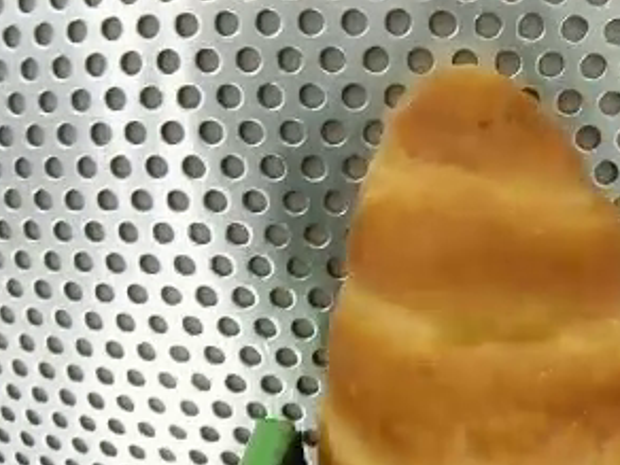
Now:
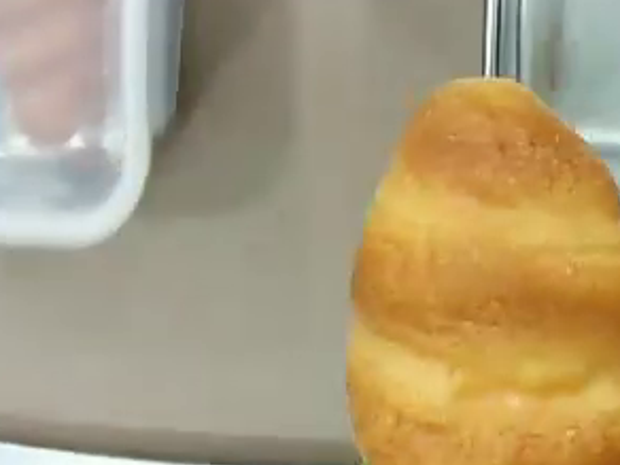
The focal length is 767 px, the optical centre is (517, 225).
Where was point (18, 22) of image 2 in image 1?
out of view
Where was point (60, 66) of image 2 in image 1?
out of view
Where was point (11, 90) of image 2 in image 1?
out of view
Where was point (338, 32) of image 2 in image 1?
out of view
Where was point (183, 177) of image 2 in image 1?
out of view
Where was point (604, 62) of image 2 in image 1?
out of view
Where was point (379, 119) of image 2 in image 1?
out of view
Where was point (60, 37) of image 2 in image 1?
out of view
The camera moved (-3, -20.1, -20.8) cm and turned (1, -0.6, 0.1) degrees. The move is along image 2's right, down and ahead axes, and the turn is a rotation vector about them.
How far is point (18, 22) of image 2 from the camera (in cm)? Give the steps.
Same point in image 1: out of view, so can't triangulate
Estimated depth ≈ 21.3 cm
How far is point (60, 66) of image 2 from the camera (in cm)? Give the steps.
Same point in image 1: out of view, so can't triangulate
Estimated depth ≈ 23.1 cm
